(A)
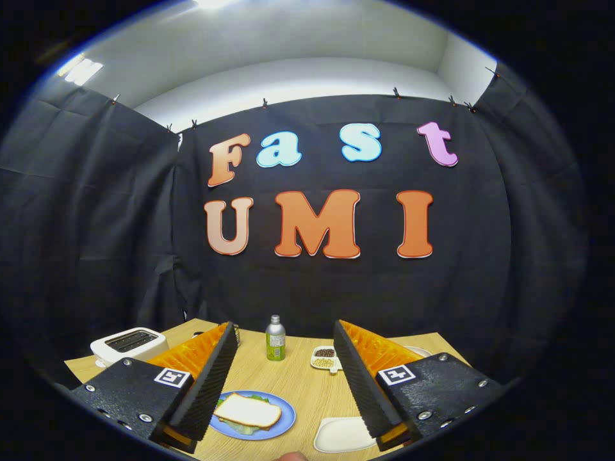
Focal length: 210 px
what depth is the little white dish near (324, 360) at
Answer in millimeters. 577
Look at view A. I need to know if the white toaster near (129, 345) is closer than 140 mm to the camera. no
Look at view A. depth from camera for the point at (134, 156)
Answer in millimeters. 854
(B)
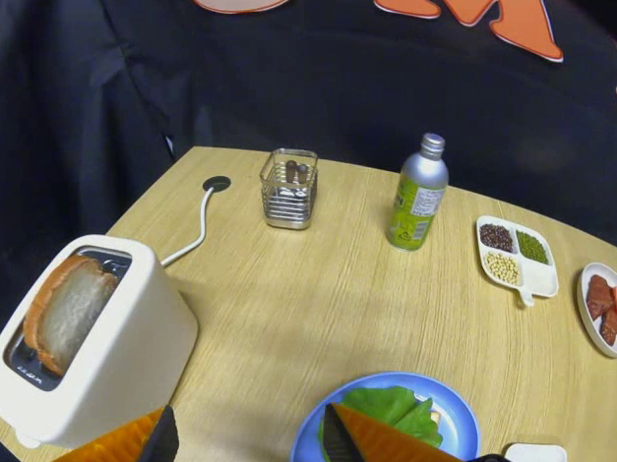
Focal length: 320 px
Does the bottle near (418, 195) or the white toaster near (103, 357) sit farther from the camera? bottle
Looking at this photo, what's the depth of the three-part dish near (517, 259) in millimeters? 466
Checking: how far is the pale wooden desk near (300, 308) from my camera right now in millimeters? 415
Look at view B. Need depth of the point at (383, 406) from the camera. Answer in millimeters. 289
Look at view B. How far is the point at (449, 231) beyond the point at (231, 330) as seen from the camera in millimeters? 154
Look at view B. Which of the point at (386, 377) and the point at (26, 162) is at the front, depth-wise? point at (386, 377)
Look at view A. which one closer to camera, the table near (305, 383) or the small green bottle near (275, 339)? table
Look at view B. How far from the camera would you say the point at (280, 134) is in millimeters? 853
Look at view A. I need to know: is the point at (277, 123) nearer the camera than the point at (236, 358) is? no
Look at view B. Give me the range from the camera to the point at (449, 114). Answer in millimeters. 590
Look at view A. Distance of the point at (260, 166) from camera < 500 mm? no
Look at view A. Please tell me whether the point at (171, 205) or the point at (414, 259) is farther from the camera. point at (171, 205)
